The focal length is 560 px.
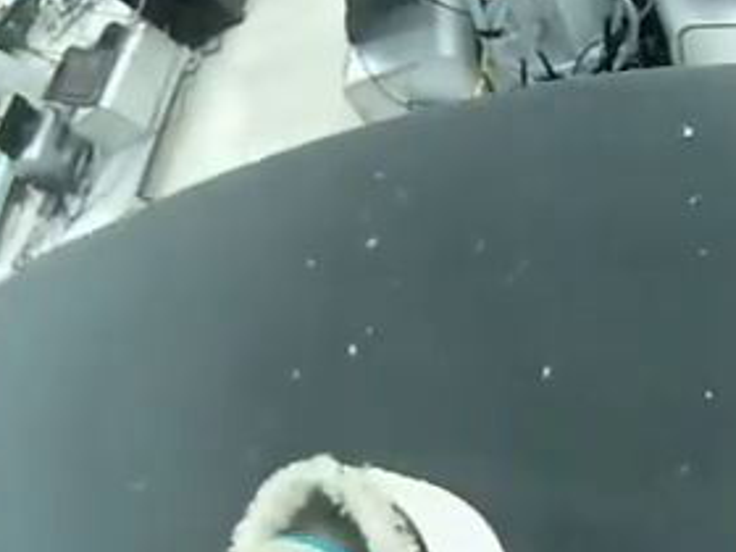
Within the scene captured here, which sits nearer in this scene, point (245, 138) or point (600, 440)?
point (600, 440)

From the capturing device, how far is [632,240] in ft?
0.538

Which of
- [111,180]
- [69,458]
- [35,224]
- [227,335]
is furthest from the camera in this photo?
[35,224]

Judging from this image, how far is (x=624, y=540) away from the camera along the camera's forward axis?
0.129 m

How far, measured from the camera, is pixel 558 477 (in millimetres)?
146

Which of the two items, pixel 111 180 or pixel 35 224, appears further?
pixel 35 224

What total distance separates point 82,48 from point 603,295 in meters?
2.023

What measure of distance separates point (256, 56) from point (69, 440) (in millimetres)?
1718

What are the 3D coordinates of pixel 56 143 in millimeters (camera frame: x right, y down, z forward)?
(-1219, -609, 1958)

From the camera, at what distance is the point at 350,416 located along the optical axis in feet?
0.623

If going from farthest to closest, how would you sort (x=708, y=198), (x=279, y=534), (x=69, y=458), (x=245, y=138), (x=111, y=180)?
(x=111, y=180)
(x=245, y=138)
(x=69, y=458)
(x=708, y=198)
(x=279, y=534)

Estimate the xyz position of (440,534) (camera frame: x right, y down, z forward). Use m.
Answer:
(0.018, 0.061, 0.121)

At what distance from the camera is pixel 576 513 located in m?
0.139

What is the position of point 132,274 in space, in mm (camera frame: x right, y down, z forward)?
(-134, -6, 303)

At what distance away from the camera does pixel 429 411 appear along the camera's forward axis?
17.5cm

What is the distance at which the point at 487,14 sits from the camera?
81.3 cm

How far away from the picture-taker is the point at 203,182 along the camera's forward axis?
0.298m

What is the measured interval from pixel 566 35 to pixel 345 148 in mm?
850

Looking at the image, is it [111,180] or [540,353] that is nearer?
[540,353]

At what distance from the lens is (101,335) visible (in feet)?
0.980

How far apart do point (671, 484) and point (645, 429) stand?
1.8 centimetres

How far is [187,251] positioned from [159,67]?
184.7 cm

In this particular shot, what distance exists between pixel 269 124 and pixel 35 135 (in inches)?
45.09
